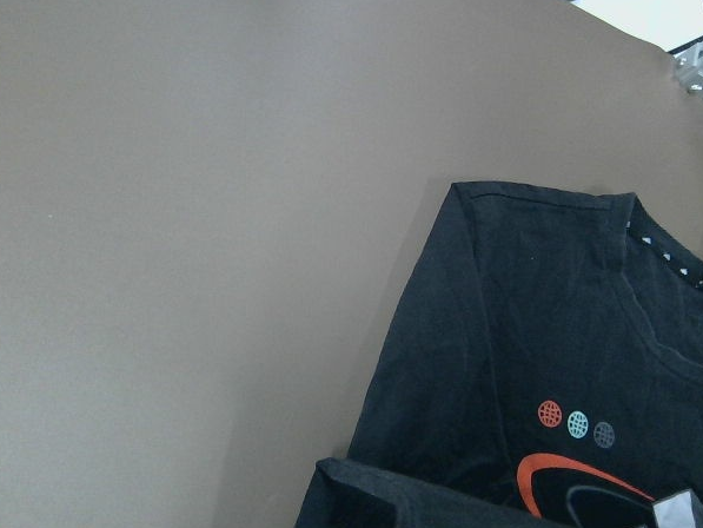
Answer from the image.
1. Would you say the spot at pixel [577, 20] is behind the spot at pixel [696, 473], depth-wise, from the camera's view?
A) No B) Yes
B) Yes
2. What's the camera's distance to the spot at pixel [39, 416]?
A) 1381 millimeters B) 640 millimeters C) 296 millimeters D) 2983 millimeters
C) 296 millimeters
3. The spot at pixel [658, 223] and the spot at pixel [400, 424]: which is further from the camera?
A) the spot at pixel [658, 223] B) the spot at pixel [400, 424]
A) the spot at pixel [658, 223]
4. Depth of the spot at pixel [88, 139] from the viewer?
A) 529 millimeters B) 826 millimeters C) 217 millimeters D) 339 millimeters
D) 339 millimeters
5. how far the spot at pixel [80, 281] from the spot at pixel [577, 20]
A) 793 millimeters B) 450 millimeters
B) 450 millimeters
